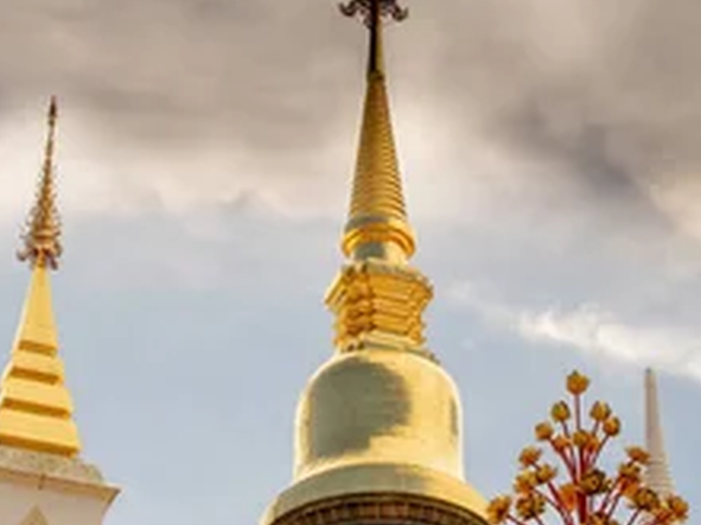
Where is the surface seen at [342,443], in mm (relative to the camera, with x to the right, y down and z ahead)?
(-98, 2234, 30021)

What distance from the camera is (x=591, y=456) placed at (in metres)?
14.4

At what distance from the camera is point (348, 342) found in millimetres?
31918

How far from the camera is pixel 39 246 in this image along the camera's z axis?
44.6 metres

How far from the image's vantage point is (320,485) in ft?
96.5

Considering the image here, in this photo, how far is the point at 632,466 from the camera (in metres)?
14.4

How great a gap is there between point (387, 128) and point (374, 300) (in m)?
3.20

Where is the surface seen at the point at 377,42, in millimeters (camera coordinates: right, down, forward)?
(391, -3176, 35300)

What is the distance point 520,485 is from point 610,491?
0.52 m

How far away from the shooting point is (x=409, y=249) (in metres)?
33.1

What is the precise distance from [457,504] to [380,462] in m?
1.04

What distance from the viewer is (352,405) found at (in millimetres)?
30243

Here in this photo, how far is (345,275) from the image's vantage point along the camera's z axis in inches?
1276

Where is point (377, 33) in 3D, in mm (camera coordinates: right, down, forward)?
(392, -3323, 35395)

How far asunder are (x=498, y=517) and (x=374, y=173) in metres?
19.3

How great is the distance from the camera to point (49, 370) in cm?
4255
